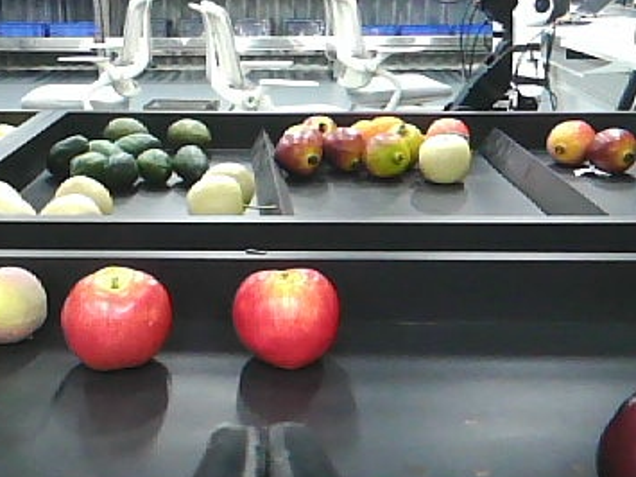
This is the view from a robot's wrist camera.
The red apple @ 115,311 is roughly 9.7 centimeters across.
